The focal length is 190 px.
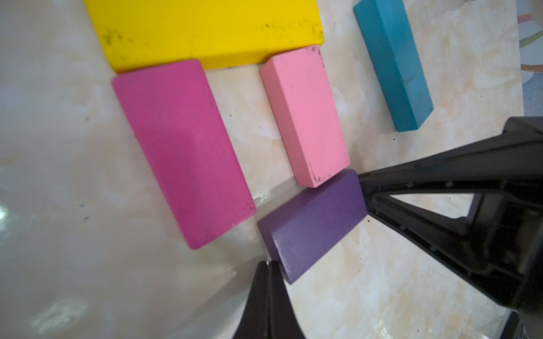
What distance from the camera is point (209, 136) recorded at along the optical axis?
6.9cm

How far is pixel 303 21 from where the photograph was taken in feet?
0.281

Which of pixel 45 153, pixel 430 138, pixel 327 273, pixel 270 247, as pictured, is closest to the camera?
pixel 45 153

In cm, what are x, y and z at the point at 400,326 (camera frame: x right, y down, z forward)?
(10.8, 12.4, 15.6)

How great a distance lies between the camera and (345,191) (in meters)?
0.100

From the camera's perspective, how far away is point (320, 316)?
115mm

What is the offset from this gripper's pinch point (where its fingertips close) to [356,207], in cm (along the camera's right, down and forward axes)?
(4.8, -2.9, 0.9)

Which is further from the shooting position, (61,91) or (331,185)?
(331,185)

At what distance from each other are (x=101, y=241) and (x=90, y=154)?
28mm

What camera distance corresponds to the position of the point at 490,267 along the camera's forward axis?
8.1 centimetres

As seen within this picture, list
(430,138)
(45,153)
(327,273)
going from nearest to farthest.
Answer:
(45,153) < (327,273) < (430,138)

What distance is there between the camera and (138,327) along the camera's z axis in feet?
0.238

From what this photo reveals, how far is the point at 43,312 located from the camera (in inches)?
2.39

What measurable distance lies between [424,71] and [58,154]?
0.238 m

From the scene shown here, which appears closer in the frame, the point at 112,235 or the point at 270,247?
the point at 112,235

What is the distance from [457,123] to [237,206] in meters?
0.246

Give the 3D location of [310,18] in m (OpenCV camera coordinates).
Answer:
(0.019, -0.063, 0.088)

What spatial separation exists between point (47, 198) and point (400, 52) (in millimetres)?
184

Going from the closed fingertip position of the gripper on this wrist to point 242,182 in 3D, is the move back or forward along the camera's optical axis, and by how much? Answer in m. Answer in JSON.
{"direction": "back", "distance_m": 0.020}

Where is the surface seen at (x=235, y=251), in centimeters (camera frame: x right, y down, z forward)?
(-1.6, 3.8, 8.9)

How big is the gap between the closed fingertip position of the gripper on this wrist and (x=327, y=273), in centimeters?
4.3

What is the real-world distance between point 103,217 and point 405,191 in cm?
13.0

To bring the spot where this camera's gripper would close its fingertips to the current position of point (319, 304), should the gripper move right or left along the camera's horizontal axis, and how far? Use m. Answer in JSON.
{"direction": "right", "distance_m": 0.030}

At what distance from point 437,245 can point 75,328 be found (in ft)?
0.507

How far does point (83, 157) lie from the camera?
64mm

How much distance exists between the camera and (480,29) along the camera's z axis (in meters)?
0.219

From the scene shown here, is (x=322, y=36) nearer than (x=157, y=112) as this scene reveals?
No
